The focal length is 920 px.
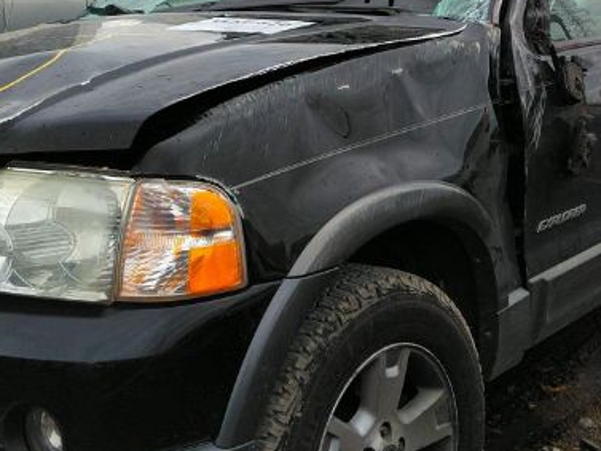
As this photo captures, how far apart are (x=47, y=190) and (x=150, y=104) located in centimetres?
26

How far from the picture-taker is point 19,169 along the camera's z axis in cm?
173

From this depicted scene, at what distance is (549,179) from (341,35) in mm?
780

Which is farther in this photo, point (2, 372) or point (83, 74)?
point (83, 74)

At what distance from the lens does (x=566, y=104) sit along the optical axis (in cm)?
272

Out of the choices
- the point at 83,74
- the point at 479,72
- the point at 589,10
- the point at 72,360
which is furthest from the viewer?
the point at 589,10

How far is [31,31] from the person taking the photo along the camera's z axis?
115 inches

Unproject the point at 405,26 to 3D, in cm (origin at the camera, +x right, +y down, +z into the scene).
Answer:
(29, -55, 250)

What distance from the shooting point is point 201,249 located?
66.8 inches

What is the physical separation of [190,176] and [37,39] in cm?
121

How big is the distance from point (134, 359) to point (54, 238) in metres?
0.28

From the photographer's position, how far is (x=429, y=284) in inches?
86.0

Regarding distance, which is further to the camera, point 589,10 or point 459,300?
point 589,10

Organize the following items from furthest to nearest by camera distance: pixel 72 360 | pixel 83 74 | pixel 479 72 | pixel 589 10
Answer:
1. pixel 589 10
2. pixel 479 72
3. pixel 83 74
4. pixel 72 360

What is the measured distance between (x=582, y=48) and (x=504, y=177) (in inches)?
26.9

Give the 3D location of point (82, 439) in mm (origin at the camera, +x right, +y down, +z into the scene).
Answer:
(-391, 379, 1655)

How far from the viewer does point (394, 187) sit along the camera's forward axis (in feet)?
6.71

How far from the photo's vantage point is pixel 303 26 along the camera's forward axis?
100 inches

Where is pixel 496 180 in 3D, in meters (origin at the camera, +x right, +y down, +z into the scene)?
(0.51, -0.12, 2.44)

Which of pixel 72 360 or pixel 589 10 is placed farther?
pixel 589 10

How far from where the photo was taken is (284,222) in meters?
1.82

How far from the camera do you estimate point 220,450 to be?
5.63 feet

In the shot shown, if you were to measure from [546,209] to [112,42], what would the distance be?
1319mm
